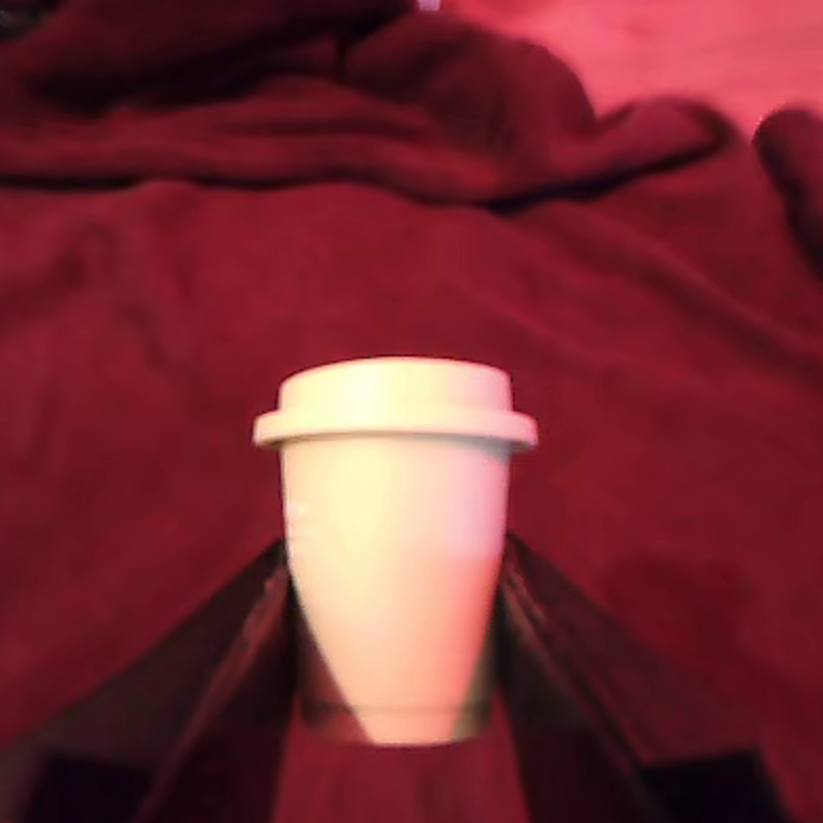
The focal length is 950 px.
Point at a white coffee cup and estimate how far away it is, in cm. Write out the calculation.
Location: (395, 444)
Opposite edges: (394, 359), (394, 743)
Apparent span = 743 − 359 = 384 px
Real span ≈ 4.2 cm
Distance = focal length × real span ÷ apparent span = 950 × 4.2 ÷ 384 = 10.4 cm
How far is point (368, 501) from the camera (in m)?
0.11
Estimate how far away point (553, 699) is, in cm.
9.3
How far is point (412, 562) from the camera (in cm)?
10.6
